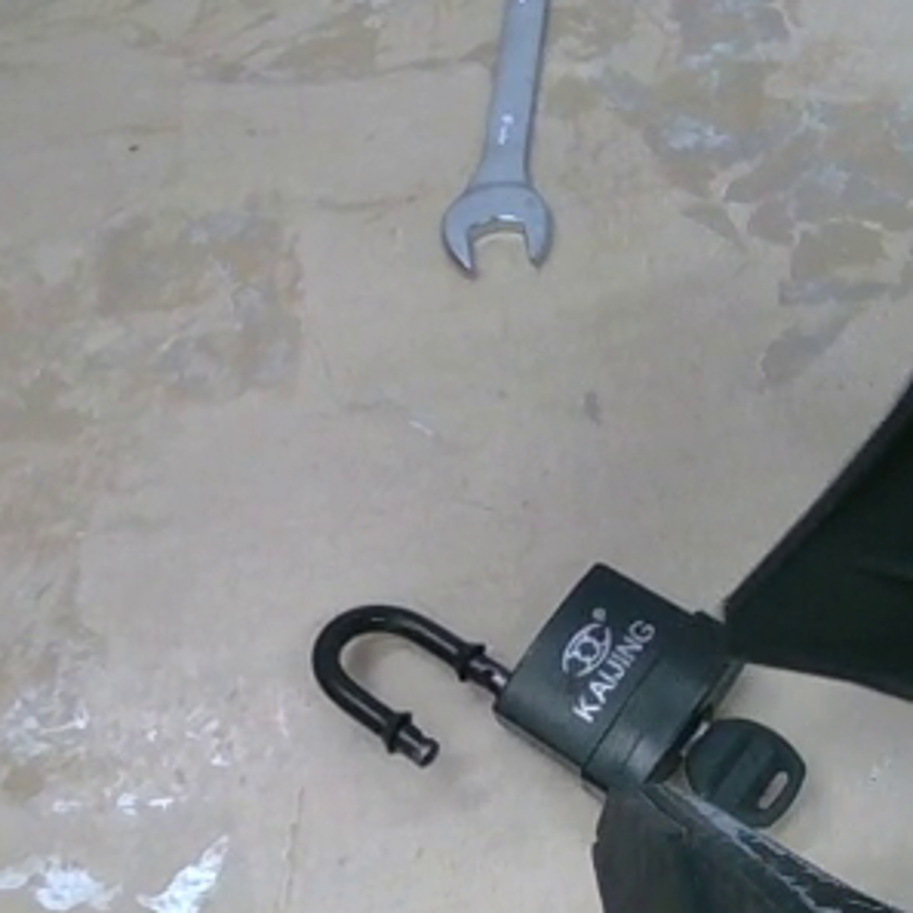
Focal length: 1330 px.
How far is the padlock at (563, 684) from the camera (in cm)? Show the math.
True size: about 5.0 cm
Endpoints: (551, 754), (584, 575)
Size in the image = sqrt((584 - 551)^2 + (754 - 575)^2) = 182 px
Distance from the camera = focal length * true size / size in the image = 1330 * 5.0 / 182 = 36.5 cm
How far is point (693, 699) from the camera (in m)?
0.344
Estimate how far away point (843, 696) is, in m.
0.367
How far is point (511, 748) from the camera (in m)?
0.378
